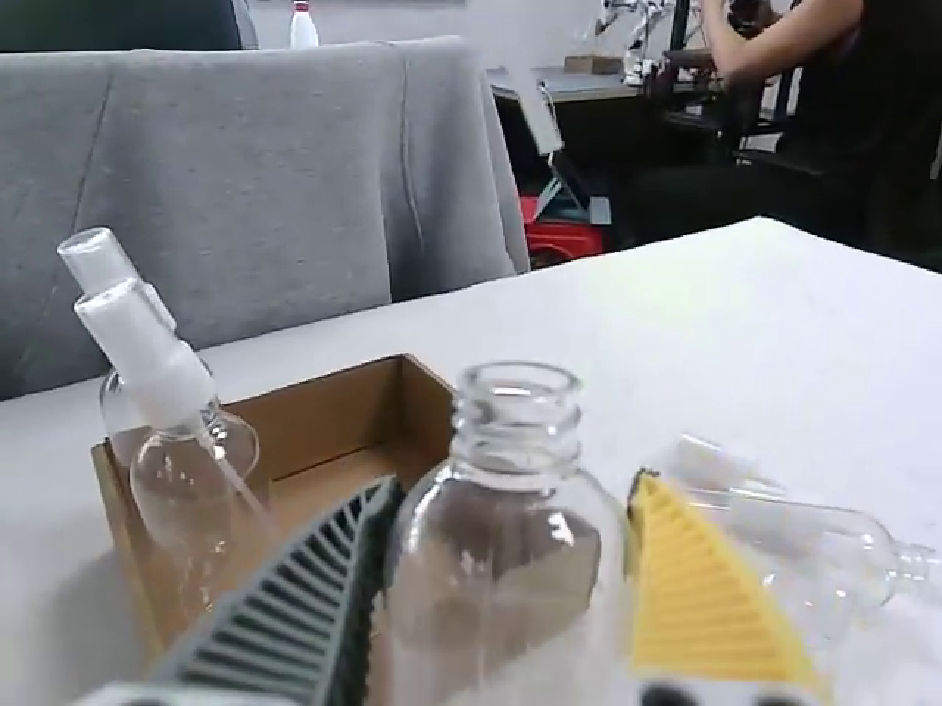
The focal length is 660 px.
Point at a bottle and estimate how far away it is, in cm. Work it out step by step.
Location: (508, 547)
Opposite edges: (392, 534), (627, 534)
Size in pixels = 627 - 392 = 235 px
True size ≈ 3.9 cm
Depth = focal length · true size / size in pixels = 660 · 3.9 / 235 = 11.0 cm
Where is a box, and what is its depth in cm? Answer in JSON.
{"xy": [351, 427], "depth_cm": 35.0}
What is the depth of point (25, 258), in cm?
42.5
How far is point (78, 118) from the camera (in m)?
0.402
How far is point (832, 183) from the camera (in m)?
1.483
